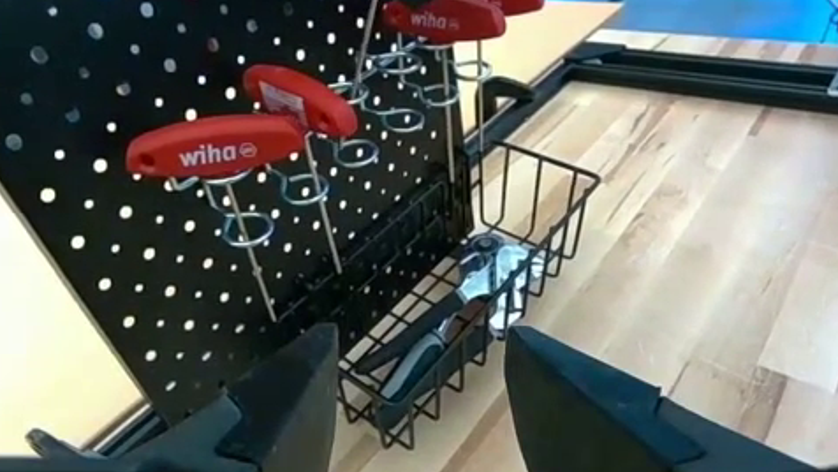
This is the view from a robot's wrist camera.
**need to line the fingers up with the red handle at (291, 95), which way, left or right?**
Going by the photo, left.

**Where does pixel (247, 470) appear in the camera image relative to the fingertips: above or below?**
In the camera image, pixel (247, 470) is below the fingertips.

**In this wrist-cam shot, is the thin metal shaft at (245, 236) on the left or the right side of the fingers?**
The thin metal shaft at (245, 236)? left.

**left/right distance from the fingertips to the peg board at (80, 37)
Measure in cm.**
Should be 13.2 centimeters left.

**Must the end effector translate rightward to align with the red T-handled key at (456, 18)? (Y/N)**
Y

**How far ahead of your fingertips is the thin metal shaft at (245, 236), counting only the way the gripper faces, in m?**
Approx. 0.210 meters.

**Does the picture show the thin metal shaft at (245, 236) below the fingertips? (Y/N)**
N.

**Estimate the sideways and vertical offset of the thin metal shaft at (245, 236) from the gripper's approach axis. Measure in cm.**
It's 8.1 centimeters left and 4.6 centimeters down.

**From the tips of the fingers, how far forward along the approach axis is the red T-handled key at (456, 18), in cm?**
About 25.1 centimeters along the axis.

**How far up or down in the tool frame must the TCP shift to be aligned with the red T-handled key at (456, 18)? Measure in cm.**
Move 7.1 centimeters up.

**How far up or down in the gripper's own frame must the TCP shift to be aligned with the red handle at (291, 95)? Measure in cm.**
It's 3.4 centimeters up in the gripper's frame.

